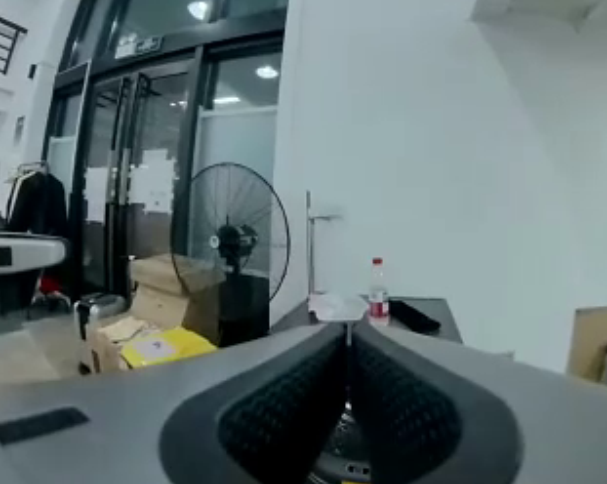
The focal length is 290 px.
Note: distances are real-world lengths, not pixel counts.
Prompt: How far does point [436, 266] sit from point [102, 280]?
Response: 305 cm

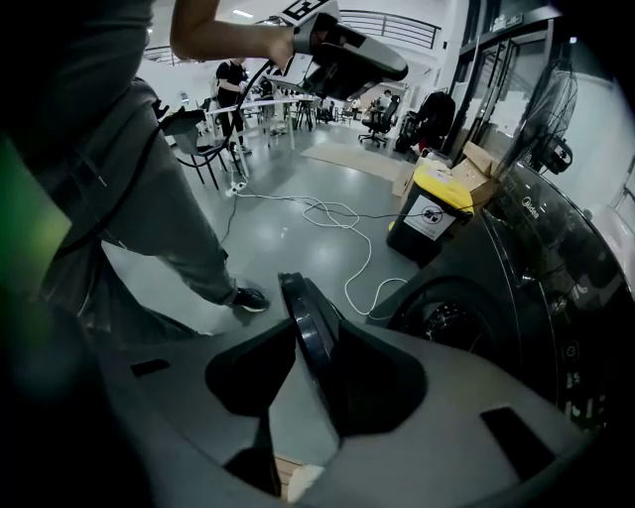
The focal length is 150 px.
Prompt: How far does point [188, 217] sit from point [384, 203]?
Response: 155 cm

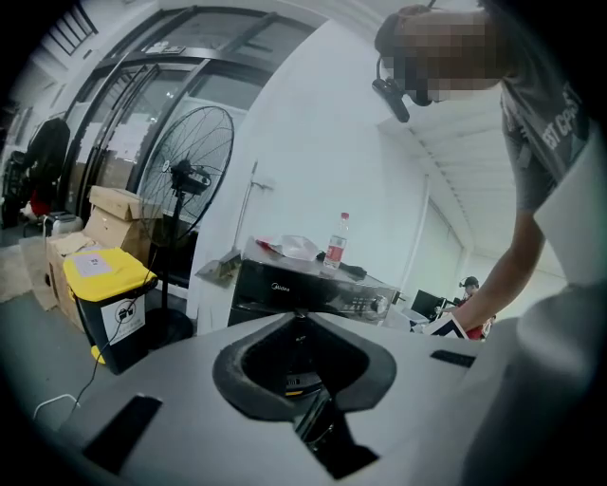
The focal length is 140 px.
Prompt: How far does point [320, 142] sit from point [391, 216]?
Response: 107 cm

